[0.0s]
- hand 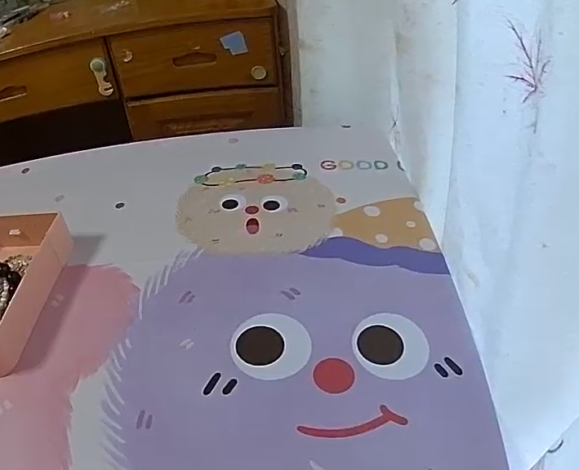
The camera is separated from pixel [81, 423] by 34.5 cm.
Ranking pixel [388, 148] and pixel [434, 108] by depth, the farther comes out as pixel [388, 148].
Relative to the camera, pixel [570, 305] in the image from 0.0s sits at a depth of 25.8 cm.
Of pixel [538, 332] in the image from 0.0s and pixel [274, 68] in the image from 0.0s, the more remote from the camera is pixel [274, 68] in the image from 0.0s.
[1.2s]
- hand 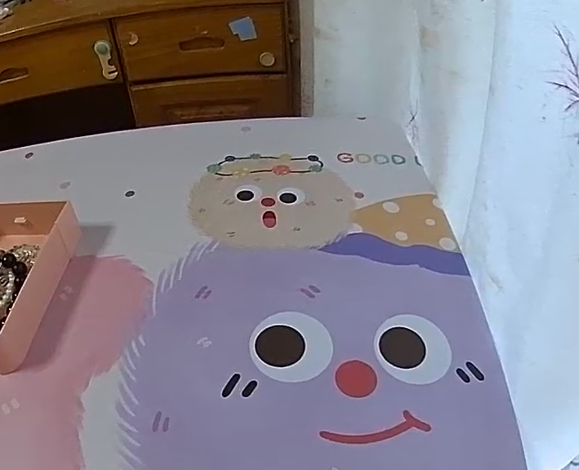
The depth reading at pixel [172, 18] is 91.6 cm.
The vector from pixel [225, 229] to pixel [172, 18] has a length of 62.4 cm.
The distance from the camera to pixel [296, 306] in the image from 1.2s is 42.3 cm.
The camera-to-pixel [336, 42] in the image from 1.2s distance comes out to 65.1 cm.
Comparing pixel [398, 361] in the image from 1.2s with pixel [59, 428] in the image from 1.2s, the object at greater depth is pixel [398, 361] in the image from 1.2s.
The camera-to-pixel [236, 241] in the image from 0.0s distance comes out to 50.2 cm.
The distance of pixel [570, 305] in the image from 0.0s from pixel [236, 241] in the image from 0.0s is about 32.8 cm.
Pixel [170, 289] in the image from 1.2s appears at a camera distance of 43.5 cm.
